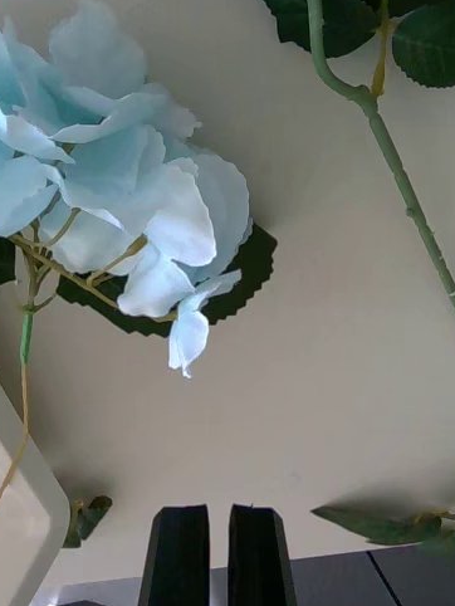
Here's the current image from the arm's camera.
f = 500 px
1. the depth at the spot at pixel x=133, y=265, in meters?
0.18 meters.
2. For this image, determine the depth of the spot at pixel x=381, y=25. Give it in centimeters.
17 centimeters.
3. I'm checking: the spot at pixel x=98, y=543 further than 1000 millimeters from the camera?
No.
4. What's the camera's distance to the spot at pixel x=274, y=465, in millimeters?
350 millimeters.
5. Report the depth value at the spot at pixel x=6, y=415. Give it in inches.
11 inches.
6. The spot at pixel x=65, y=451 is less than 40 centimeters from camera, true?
Yes.
